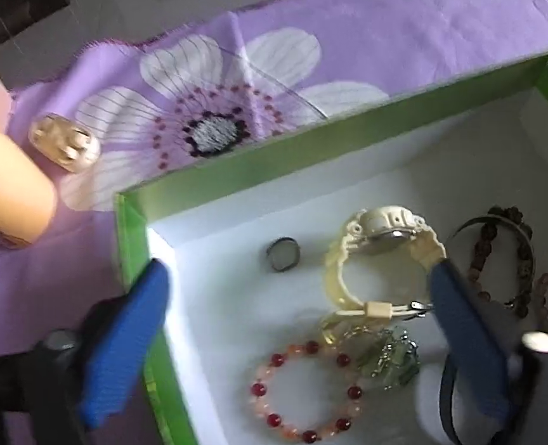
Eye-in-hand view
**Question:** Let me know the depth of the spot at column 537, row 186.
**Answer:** roughly 225 millimeters

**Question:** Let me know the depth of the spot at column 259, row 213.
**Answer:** roughly 240 millimeters

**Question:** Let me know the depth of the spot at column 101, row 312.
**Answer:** roughly 91 millimeters

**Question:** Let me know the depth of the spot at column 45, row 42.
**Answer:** roughly 1123 millimeters

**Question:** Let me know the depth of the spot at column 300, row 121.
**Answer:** roughly 276 millimeters

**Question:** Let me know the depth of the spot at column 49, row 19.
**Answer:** roughly 1194 millimeters

